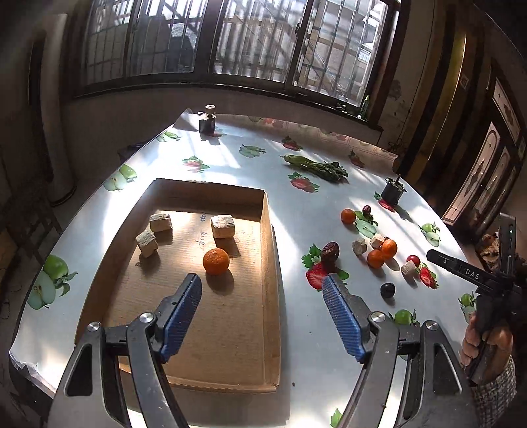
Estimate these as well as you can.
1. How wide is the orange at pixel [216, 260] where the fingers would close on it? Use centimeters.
3.3 centimeters
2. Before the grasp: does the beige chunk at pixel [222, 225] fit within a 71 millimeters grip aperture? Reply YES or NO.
YES
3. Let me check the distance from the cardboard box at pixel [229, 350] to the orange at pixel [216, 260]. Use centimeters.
10.5 centimeters
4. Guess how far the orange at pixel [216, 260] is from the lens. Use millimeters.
234 millimeters
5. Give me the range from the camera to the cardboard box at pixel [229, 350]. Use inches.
7.1 inches
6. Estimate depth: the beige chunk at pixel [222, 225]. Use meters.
0.275 meters
